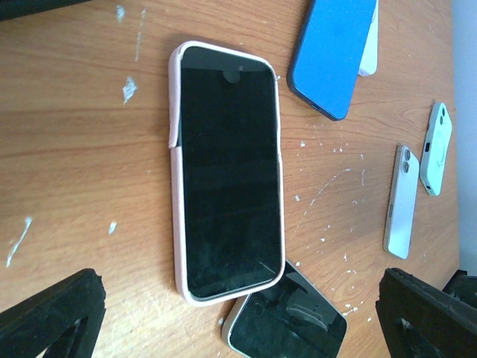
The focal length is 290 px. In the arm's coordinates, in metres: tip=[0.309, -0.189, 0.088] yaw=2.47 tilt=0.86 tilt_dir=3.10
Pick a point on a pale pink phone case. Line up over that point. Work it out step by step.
Pale pink phone case: pixel (176, 57)
Spot straight below the gripper: (137, 250)
Offset right in the image ≈ 0.015 m
Offset up in the image ≈ 0.104 m
Image right, in the arm's axes = (cos(yaw), sin(yaw)) = (cos(2.47), sin(2.47)) = (-0.783, 0.622)
Image up, in the arm's axes = (-sin(yaw), cos(yaw)) = (-0.622, -0.783)
Move = offset right * image right + offset up * image up = 0.015 * (-0.783, 0.622) + 0.104 * (-0.622, -0.783) = (-0.076, -0.072) m
Target = tip + move = (0.309, -0.189) + (-0.076, -0.072) = (0.233, -0.261) m
Length of the move = sqrt((-0.076)^2 + (-0.072)^2) = 0.105 m
Lined up before the move (within 0.02 m)? 0.105 >= 0.02, so no
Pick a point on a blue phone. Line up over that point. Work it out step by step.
Blue phone: pixel (323, 70)
Spot straight below the gripper: (137, 250)
Offset right in the image ≈ 0.155 m
Offset up in the image ≈ 0.133 m
Image right, in the arm's axes = (cos(yaw), sin(yaw)) = (cos(2.47), sin(2.47)) = (-0.783, 0.622)
Image up, in the arm's axes = (-sin(yaw), cos(yaw)) = (-0.622, -0.783)
Move = offset right * image right + offset up * image up = 0.155 * (-0.783, 0.622) + 0.133 * (-0.622, -0.783) = (-0.204, -0.008) m
Target = tip + move = (0.309, -0.189) + (-0.204, -0.008) = (0.105, -0.197) m
Length of the move = sqrt((-0.204)^2 + (-0.008)^2) = 0.204 m
Lined up before the move (within 0.02 m)? 0.204 >= 0.02, so no
